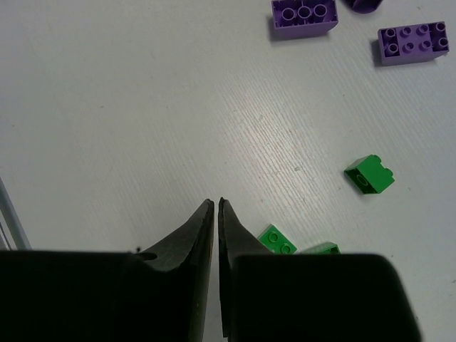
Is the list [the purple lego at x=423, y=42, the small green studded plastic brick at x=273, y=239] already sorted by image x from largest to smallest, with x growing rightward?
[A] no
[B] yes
B
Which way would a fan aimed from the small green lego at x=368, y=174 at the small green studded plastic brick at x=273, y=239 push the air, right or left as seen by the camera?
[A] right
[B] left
B
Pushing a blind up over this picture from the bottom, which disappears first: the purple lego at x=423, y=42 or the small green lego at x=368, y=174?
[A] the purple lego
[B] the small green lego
B
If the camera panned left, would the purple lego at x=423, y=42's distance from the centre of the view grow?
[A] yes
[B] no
A
